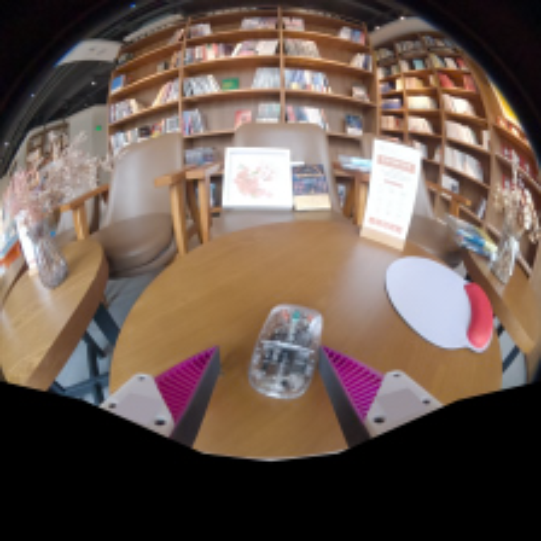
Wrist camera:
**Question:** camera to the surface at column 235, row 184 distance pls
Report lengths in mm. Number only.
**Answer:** 855

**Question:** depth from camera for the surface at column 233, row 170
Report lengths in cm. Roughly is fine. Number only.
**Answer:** 85

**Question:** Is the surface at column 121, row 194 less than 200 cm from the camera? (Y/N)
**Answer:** Y

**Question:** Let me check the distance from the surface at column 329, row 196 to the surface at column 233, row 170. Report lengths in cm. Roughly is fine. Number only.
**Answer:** 44

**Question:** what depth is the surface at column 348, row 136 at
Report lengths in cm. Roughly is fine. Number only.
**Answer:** 158

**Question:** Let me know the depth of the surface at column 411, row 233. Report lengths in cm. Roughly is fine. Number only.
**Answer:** 72

